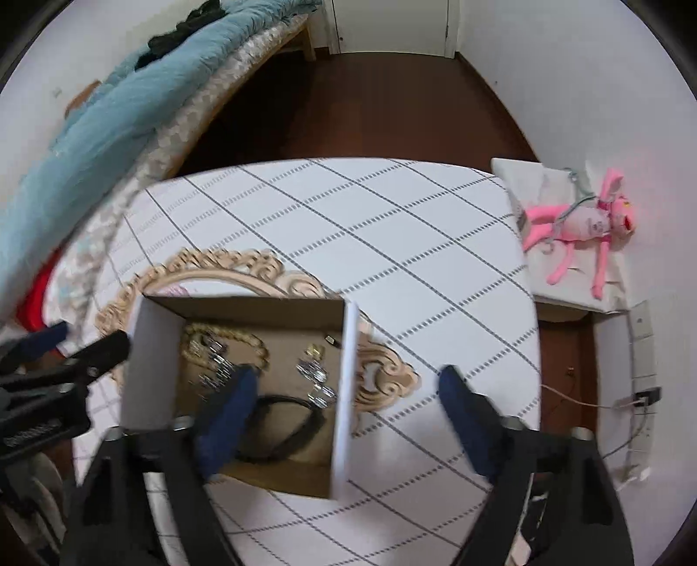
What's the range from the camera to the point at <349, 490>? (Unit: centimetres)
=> I'd say 17.2 cm.
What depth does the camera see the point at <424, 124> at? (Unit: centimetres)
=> Approximately 95.2 cm.
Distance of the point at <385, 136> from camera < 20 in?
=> No.
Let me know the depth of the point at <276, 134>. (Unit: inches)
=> It's 39.3 in away.
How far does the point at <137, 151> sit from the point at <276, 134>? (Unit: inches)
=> That's roughly 30.8 in.
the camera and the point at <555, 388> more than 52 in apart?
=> No.
